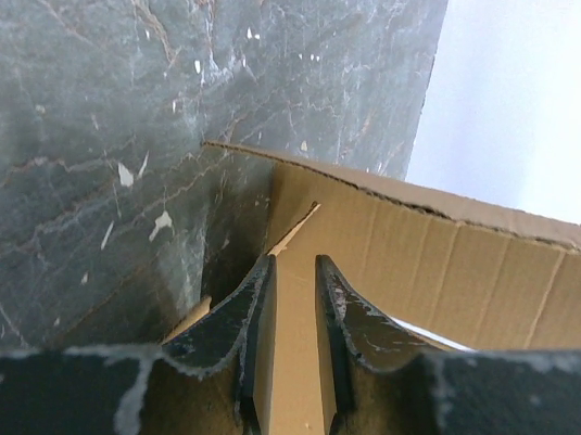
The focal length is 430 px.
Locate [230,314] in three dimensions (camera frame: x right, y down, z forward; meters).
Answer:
(-0.013, 0.021, 0.095)

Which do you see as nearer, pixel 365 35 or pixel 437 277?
pixel 437 277

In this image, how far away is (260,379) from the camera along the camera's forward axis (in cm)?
8.6

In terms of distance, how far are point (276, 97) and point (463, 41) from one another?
477 mm

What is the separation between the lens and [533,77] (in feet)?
1.760

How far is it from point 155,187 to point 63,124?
0.038m

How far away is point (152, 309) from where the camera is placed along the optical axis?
0.487 feet

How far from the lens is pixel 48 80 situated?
9.1 cm

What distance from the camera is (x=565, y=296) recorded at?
157 millimetres

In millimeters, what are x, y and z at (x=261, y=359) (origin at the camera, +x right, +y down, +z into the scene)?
(-6, 30, 89)

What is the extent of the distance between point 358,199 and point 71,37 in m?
0.126

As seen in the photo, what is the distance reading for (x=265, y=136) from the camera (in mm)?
187

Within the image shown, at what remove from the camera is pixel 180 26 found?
0.399 feet

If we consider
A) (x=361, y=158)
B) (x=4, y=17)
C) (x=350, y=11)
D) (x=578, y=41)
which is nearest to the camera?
(x=4, y=17)

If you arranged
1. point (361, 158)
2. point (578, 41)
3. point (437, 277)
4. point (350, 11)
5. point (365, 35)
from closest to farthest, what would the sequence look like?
1. point (437, 277)
2. point (350, 11)
3. point (365, 35)
4. point (361, 158)
5. point (578, 41)

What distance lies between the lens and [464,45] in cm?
55.7

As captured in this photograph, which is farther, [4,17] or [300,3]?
[300,3]

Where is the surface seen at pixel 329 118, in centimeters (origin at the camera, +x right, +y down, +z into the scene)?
(2.3, -5.9, 25.3)

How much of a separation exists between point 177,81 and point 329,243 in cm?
10.5

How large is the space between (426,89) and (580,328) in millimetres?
446

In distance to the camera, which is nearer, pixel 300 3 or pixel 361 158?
pixel 300 3

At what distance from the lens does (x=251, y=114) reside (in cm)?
17.1
